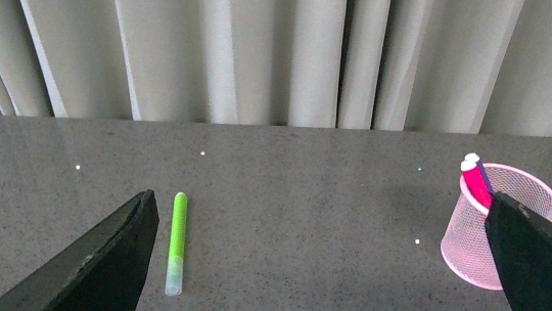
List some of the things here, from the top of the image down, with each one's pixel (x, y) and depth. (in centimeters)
pink marker: [472, 176]; 40.1 cm
green marker: [177, 246]; 42.7 cm

